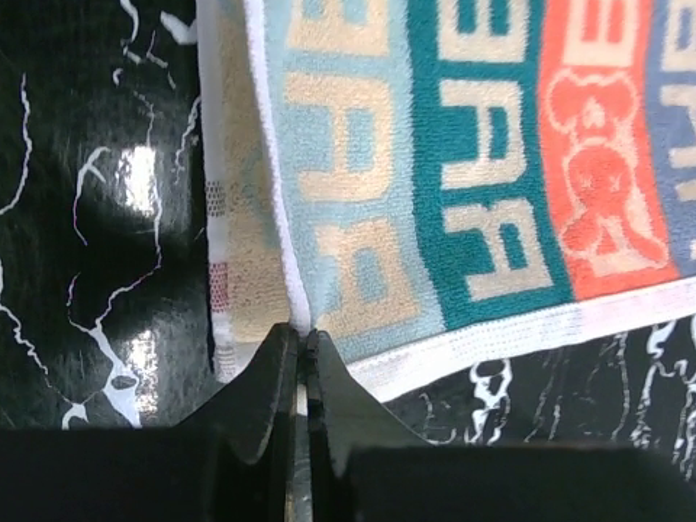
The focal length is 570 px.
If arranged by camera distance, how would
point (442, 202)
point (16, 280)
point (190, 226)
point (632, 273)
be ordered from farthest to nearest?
1. point (632, 273)
2. point (442, 202)
3. point (190, 226)
4. point (16, 280)

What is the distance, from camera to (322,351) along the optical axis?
0.393ft

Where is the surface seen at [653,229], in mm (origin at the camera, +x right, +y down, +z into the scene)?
(128, -13, 244)

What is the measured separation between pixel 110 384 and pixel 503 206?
5.90 inches

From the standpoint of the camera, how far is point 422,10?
0.610ft

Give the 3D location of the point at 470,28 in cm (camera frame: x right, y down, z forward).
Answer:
(4.2, -8.0, 19.8)

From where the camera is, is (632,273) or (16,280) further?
(632,273)

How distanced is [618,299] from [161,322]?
0.579 feet

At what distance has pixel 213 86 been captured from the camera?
0.161 meters

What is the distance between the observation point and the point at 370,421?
8.5 centimetres

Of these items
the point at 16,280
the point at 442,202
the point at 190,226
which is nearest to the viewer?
the point at 16,280

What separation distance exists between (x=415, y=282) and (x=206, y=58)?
0.096 m

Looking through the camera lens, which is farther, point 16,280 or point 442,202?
point 442,202

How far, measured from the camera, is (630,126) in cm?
24.5

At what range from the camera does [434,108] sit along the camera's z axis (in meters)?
0.194

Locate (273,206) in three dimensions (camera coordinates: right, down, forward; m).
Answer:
(-0.023, -0.016, 0.169)

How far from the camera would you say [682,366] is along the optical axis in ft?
1.128

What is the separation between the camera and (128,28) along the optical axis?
5.82 inches

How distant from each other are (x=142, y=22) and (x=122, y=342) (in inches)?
3.60

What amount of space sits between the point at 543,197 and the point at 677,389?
20.2 cm

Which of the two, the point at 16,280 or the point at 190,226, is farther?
the point at 190,226

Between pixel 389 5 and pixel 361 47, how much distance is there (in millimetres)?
17

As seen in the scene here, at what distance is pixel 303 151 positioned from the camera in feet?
0.560
